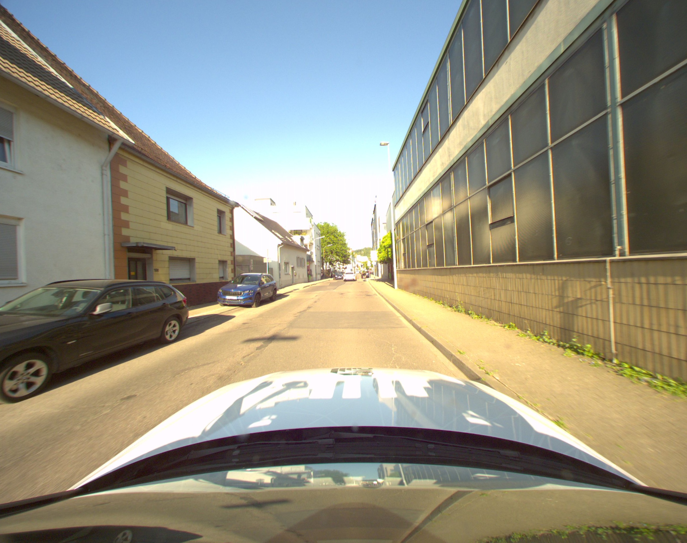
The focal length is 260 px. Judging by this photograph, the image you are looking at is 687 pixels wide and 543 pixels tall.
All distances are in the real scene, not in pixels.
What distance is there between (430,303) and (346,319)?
3839 mm

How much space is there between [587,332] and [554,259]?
4.07 feet

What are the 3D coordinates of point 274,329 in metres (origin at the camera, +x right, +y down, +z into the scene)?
(-2.06, 1.65, 7.22)

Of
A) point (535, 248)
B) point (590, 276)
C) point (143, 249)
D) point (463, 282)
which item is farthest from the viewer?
point (143, 249)

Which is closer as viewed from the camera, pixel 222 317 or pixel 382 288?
pixel 222 317

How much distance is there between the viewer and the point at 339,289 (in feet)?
72.8

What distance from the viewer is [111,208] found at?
28.4ft

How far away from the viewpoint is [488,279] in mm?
6308

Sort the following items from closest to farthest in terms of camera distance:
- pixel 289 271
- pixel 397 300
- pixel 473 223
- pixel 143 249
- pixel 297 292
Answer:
pixel 473 223 → pixel 143 249 → pixel 397 300 → pixel 297 292 → pixel 289 271

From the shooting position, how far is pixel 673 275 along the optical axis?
8.90ft

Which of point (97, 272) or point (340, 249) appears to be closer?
point (97, 272)

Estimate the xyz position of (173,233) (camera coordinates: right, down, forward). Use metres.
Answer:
(-7.81, -1.59, 11.46)

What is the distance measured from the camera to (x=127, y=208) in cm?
926

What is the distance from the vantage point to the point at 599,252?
142 inches

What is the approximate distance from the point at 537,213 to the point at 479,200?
2.09 meters

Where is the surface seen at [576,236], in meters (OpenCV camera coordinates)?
(3.52, -0.51, 3.96)

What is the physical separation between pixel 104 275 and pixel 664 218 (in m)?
12.7

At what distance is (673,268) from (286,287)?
2669 centimetres

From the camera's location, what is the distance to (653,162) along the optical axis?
2.93 m

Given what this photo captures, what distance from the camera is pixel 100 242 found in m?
8.25

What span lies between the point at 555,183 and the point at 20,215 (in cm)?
1170

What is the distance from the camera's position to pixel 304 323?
7.84m
